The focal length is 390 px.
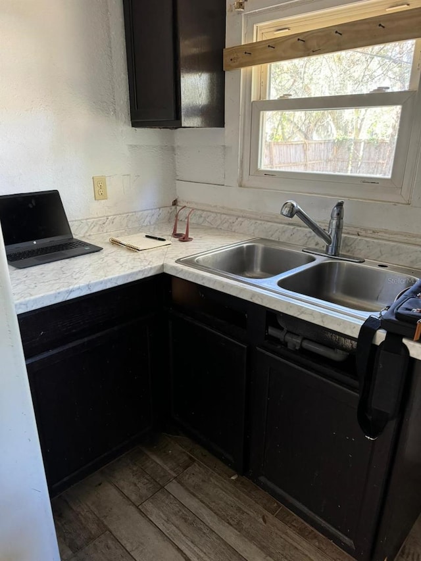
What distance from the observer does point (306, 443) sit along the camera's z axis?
1.33 m

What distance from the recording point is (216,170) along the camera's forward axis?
209 centimetres

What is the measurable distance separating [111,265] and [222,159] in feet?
2.96

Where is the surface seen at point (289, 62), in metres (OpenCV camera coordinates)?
(0.35, -0.98, 1.74)

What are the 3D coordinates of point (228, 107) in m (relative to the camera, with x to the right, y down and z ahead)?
(0.09, -0.86, 1.93)

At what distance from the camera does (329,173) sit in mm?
1706

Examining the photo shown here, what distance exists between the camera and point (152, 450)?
1.82m

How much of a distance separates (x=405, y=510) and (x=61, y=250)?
5.28ft

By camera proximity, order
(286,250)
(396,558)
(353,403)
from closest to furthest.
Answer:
1. (353,403)
2. (396,558)
3. (286,250)

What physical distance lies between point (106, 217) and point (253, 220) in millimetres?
765

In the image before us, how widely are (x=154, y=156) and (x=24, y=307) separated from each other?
128 centimetres

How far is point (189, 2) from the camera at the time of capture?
1667 millimetres

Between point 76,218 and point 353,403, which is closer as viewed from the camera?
point 353,403

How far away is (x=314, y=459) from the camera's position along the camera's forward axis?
1.32 metres

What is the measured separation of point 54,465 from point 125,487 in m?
0.34

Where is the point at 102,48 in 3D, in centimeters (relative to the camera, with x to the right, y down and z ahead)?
(-51, -110, 183)

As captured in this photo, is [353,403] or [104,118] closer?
[353,403]

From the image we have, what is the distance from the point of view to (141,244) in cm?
177

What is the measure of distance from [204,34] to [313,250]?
110 centimetres

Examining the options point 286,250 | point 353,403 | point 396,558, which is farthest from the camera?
point 286,250

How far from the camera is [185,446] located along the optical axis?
72.6 inches

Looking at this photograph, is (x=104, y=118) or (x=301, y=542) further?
(x=104, y=118)

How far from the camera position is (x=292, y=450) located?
138 cm
